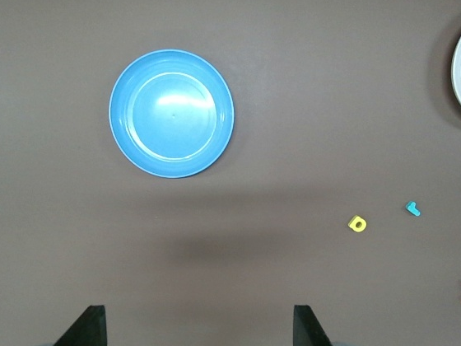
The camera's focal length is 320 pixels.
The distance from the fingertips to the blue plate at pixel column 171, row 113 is 409 millimetres.
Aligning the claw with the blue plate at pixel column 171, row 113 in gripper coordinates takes 70 millimetres to the left and 158 millimetres up.
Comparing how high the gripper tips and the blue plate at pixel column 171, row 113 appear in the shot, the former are lower.
